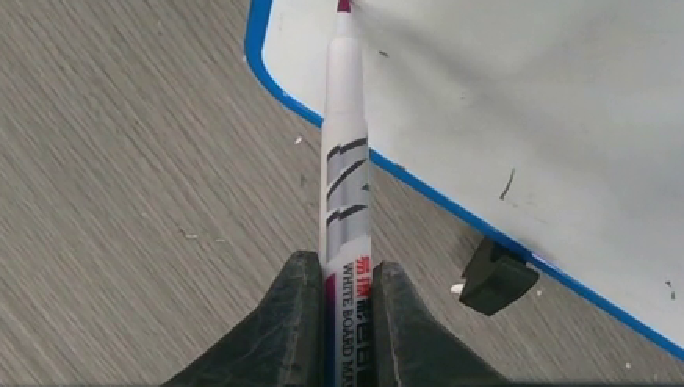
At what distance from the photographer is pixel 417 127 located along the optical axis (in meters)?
0.19

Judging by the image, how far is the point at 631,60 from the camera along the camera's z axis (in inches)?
5.23

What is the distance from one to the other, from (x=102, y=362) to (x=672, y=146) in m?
0.23

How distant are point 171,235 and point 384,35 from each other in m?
0.13

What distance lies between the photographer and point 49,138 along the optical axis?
259 mm

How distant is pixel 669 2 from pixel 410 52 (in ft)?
0.21

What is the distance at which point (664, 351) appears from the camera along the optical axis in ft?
0.81

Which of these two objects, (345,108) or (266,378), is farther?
(345,108)

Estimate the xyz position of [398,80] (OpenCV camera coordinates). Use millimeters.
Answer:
(15, -30, 181)

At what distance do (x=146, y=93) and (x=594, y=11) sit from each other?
17.0 centimetres

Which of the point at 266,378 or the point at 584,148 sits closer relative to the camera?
the point at 266,378

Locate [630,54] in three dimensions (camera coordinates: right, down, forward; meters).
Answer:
(0.057, -0.028, 0.132)

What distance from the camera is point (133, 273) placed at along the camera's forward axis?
269mm

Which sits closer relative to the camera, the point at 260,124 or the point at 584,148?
the point at 584,148

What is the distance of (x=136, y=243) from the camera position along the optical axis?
0.869ft

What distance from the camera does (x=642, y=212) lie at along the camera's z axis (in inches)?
6.74

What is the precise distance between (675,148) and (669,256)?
0.152ft

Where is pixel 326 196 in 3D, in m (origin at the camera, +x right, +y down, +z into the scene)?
(-0.003, 0.001, 0.137)

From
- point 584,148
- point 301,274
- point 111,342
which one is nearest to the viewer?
point 301,274

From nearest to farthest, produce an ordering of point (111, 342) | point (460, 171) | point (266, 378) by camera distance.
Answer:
point (266, 378)
point (460, 171)
point (111, 342)

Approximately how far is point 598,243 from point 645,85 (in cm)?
6.9

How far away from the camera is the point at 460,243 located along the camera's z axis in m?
0.25

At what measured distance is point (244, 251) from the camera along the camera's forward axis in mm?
260
